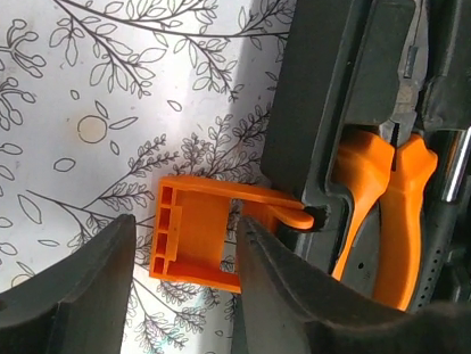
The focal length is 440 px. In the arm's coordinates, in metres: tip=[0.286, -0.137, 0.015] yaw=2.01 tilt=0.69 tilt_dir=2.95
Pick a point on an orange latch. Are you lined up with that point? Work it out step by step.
Orange latch: pixel (193, 205)
Where the gripper would land, going straight down: (183, 223)
Error right in the picture ≈ 0.005 m
Error up in the picture ≈ 0.004 m
Picture right, in the arm's axes = (cos(yaw), sin(yaw)) = (cos(2.01), sin(2.01)) = (-0.425, 0.905)
Picture up, in the arm's axes = (-sin(yaw), cos(yaw)) = (-0.905, -0.425)
Move = error right * picture right + error up * picture up = 0.005 * (-0.425, 0.905) + 0.004 * (-0.905, -0.425) = (-0.006, 0.003) m
New position = tip + move = (0.286, -0.137) + (-0.006, 0.003) = (0.280, -0.134) m
Distance to move = sqrt((-0.006)^2 + 0.003^2) = 0.007 m
Lined up (within 0.02 m)? 0.007 < 0.02, so yes
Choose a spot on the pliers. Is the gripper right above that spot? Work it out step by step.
Pliers: pixel (386, 165)
Where the gripper would land, going straight down: (183, 223)
Error right in the picture ≈ 0.061 m
Error up in the picture ≈ 0.020 m
Picture right, in the arm's axes = (cos(yaw), sin(yaw)) = (cos(2.01), sin(2.01)) = (-0.425, 0.905)
Picture up, in the arm's axes = (-sin(yaw), cos(yaw)) = (-0.905, -0.425)
Move = error right * picture right + error up * picture up = 0.061 * (-0.425, 0.905) + 0.020 * (-0.905, -0.425) = (-0.044, 0.047) m
New position = tip + move = (0.286, -0.137) + (-0.044, 0.047) = (0.242, -0.090) m
Distance to move = sqrt((-0.044)^2 + 0.047^2) = 0.064 m
Lined up (within 0.02 m)? 0.064 >= 0.02, so no
